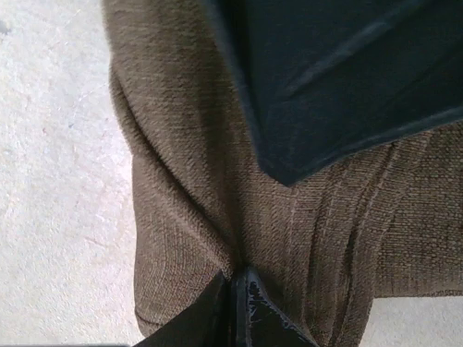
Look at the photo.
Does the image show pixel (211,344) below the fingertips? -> yes
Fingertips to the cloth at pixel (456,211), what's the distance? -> 7.8 centimeters
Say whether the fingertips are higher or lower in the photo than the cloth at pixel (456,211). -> lower
